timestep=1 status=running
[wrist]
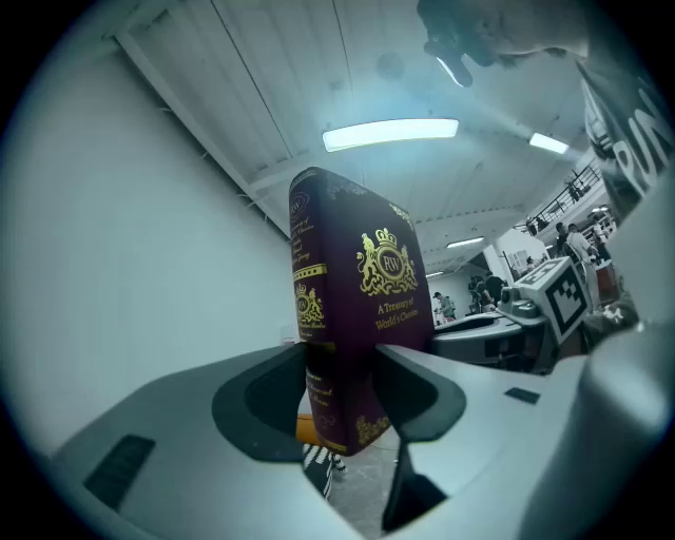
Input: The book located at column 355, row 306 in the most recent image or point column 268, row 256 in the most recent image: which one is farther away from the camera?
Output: Point column 268, row 256 in the most recent image.
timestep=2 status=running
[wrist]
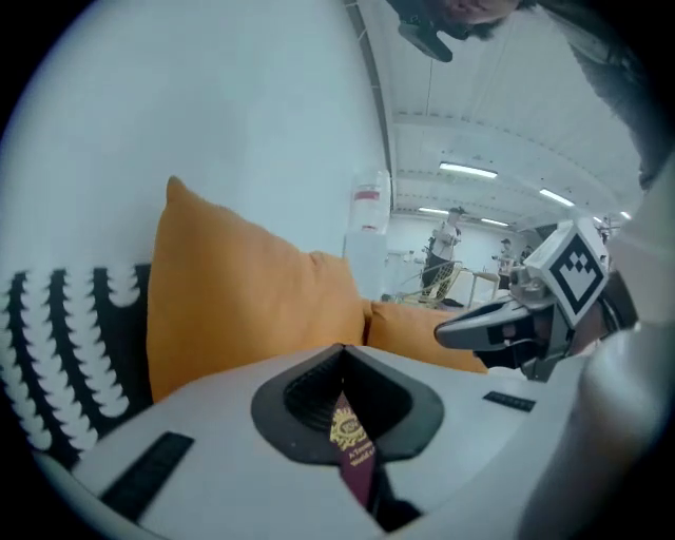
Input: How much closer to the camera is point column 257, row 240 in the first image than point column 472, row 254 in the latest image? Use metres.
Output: 2.84 m.
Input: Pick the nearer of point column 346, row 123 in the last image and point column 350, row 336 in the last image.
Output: Point column 350, row 336 in the last image.
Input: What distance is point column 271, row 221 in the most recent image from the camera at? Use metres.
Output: 0.44 m.
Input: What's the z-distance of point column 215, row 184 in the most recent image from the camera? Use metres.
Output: 0.26 m.
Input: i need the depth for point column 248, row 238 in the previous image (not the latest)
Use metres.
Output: 1.58 m.
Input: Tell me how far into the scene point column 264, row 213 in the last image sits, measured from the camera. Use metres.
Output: 0.42 m.
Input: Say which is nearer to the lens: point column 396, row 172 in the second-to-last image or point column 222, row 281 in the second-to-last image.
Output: Point column 222, row 281 in the second-to-last image.
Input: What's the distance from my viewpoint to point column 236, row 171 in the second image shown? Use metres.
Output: 0.30 m.
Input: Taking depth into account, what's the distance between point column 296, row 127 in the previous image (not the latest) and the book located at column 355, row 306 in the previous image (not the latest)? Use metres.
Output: 1.67 m.
